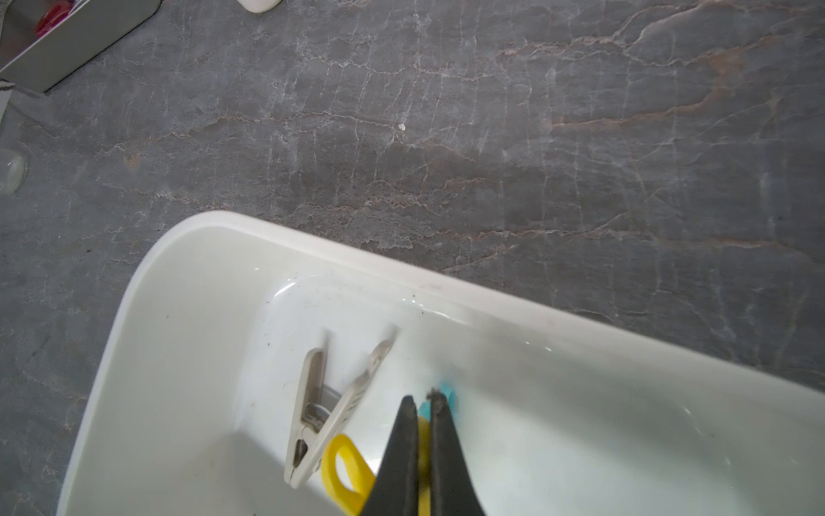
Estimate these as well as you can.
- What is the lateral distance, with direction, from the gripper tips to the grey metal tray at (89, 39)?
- It comes to 0.310 m to the left.
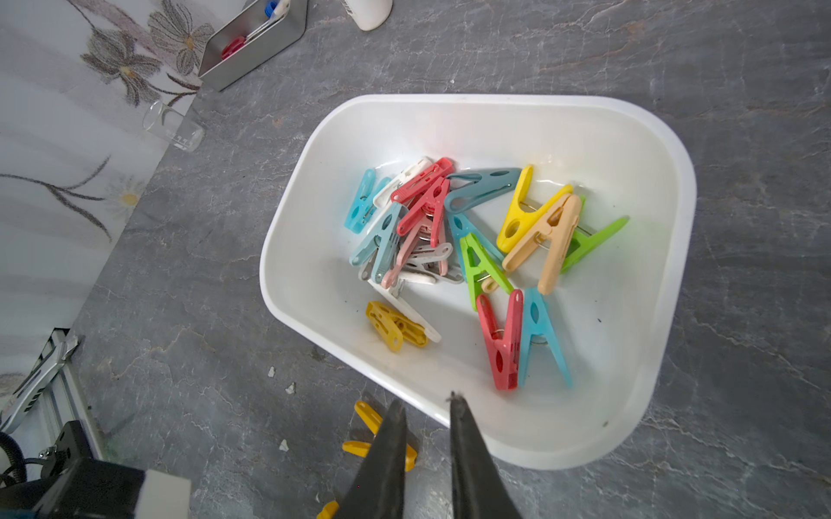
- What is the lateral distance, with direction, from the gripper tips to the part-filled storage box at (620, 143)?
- It comes to 0.099 m to the right.
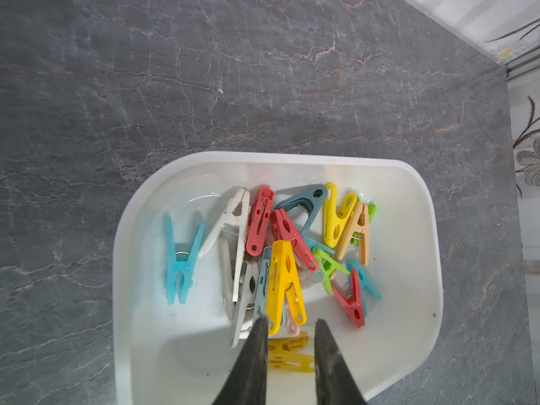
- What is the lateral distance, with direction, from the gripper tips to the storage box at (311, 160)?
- It comes to 0.015 m to the right.
